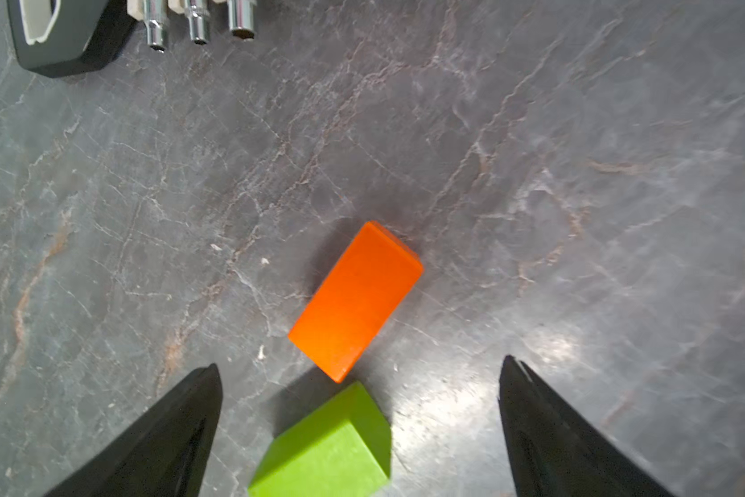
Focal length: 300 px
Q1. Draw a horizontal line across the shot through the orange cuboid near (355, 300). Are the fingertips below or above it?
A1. Below.

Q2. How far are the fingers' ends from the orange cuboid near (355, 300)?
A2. Roughly 1.5 in.

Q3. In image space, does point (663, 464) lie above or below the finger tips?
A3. Below.

